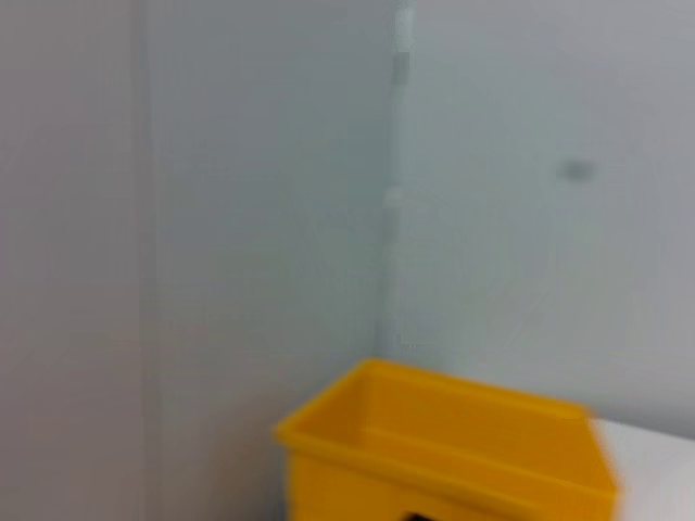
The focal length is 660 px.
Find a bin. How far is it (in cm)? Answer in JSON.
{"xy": [399, 444], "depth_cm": 55.0}
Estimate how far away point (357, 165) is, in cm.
66.0
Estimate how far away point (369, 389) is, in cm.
55.3
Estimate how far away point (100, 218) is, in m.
0.378
